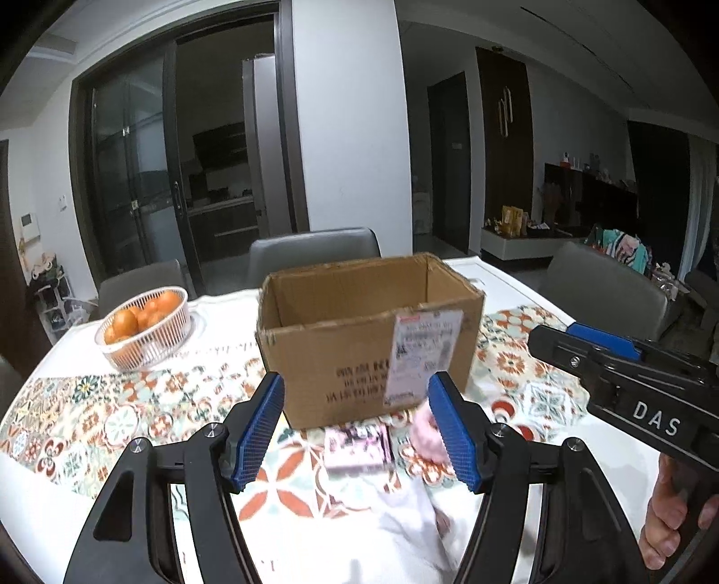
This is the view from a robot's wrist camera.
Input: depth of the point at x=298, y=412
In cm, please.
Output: Looks like 29.0 centimetres.
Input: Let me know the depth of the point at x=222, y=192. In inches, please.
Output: 121.9 inches from the camera.
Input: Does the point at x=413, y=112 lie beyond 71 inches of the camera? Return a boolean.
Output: true
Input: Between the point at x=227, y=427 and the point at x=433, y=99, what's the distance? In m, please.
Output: ~3.832 metres
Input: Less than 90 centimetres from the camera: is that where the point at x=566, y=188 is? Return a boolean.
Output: false
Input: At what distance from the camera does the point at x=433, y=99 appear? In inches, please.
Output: Depth: 104.9 inches.
